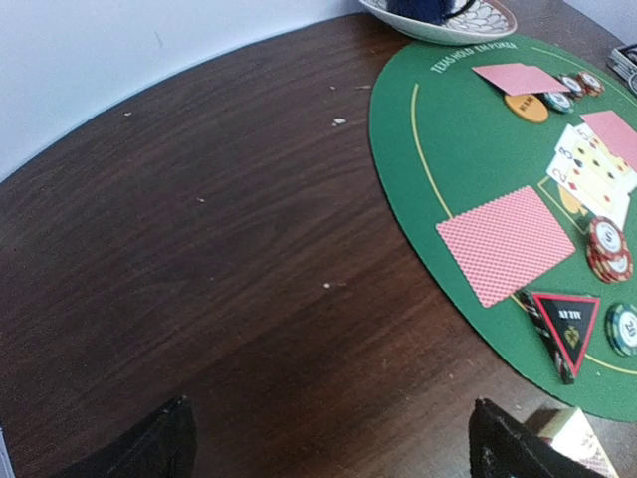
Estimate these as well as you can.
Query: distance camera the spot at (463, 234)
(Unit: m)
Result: Looks like 0.211 meters.
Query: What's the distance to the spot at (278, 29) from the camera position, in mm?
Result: Its depth is about 346 millimeters.
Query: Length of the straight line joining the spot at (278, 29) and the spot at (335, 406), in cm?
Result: Somewhere around 40.1 centimeters.
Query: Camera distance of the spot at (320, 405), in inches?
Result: About 6.6 inches from the camera.
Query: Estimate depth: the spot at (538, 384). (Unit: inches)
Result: Roughly 6.5 inches from the viewpoint.
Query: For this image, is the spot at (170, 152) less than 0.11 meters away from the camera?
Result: no
